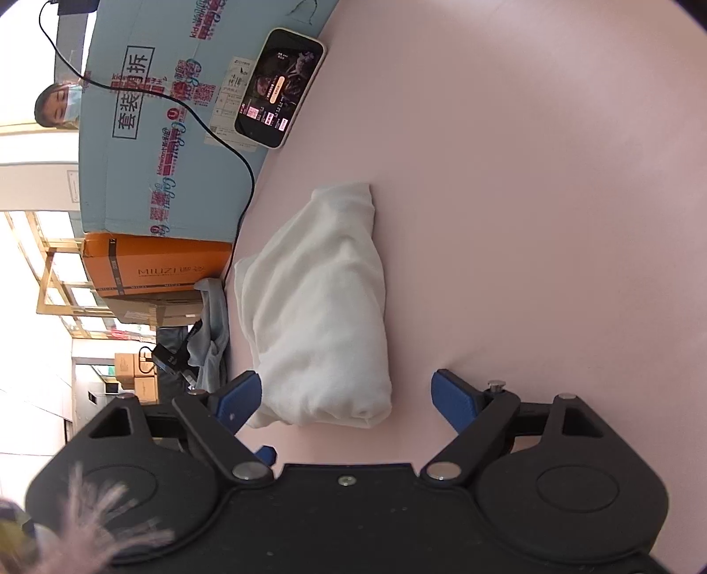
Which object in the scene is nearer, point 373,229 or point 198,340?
point 373,229

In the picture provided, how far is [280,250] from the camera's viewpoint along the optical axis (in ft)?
0.74

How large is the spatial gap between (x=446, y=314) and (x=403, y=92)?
0.486 ft

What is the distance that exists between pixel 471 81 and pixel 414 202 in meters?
0.08

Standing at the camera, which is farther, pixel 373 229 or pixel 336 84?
pixel 336 84

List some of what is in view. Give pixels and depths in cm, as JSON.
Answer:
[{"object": "orange box", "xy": [159, 265], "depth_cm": 54.8}, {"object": "garment", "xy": [323, 300], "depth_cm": 17.0}]

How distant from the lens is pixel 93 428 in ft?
0.20

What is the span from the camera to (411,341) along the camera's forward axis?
0.18 meters

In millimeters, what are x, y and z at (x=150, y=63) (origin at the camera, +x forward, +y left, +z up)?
(255, 230, 274)

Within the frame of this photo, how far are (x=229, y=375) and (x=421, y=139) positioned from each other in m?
0.53

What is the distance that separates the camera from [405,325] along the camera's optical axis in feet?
0.59

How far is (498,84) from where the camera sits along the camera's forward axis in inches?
4.85

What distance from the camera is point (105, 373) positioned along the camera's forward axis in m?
4.37

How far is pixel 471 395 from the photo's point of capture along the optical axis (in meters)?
0.10

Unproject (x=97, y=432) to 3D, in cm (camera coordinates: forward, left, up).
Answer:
(6.4, 6.7, -3.6)

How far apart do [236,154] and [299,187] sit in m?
0.16

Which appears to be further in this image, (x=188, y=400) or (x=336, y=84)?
(x=336, y=84)

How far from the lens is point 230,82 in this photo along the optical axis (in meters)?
0.32
